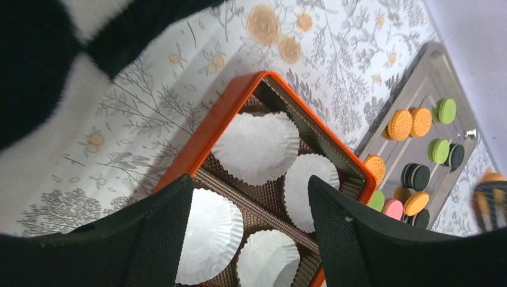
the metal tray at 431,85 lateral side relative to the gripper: Right.
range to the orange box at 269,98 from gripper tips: 127 mm.
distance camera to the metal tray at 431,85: 423 mm.
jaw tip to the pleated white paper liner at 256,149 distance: 133 mm.
